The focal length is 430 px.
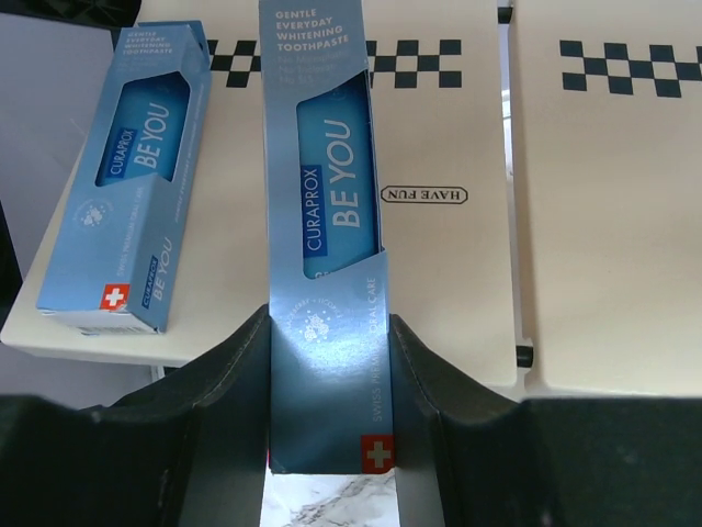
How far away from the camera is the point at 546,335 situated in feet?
0.584

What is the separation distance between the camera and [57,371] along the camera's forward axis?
30.9cm

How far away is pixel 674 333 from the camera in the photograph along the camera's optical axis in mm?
176

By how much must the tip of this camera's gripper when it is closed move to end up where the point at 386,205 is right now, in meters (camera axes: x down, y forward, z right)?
(-0.049, 0.060, 0.022)

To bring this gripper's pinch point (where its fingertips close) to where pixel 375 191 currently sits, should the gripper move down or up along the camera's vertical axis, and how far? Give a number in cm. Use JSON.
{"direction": "up", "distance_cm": 4.3}

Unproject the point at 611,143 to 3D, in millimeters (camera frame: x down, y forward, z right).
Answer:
(-63, 215, 130)

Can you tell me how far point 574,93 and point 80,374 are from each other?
1.274 feet

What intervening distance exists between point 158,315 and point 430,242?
0.409 ft

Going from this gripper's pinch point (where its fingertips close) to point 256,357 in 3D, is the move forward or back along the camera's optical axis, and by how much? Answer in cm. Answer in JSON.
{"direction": "back", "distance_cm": 4.7}

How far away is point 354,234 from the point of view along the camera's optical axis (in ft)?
0.441

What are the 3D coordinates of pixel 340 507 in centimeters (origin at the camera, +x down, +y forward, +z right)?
(20.7, 36.9, -1.2)

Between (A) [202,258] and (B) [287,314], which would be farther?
(A) [202,258]

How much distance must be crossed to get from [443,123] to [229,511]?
204 millimetres

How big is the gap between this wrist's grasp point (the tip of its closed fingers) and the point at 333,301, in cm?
2.4

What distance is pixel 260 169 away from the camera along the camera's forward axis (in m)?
0.224

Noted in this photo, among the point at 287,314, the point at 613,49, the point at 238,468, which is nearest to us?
the point at 238,468

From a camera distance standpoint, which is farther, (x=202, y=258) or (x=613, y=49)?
(x=613, y=49)

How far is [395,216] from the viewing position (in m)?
0.206

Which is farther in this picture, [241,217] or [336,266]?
[241,217]

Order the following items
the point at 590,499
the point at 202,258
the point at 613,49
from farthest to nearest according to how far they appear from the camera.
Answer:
1. the point at 613,49
2. the point at 202,258
3. the point at 590,499

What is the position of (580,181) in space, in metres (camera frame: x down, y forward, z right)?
(-0.042, 0.207, 0.110)

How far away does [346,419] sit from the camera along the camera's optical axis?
12.1 centimetres

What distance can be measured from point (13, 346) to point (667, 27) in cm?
37.6

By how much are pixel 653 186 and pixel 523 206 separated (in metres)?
0.064

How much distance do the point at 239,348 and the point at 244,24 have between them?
0.237 m

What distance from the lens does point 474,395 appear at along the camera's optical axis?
7.8 centimetres

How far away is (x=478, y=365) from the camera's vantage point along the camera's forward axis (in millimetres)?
175
